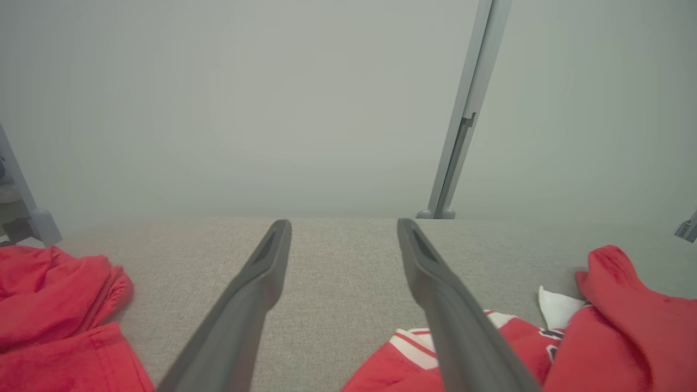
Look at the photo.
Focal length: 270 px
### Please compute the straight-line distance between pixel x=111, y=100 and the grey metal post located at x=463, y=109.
0.745 metres

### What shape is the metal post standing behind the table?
It is long, straight and narrow, like a tall bar.

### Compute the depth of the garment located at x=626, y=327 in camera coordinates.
0.185 metres

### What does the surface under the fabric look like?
It is a flat, greyish-beige surface with a fine speckled texture.

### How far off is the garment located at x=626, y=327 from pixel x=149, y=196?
0.790 metres

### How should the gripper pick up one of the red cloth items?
Pinch a raised fold and lift

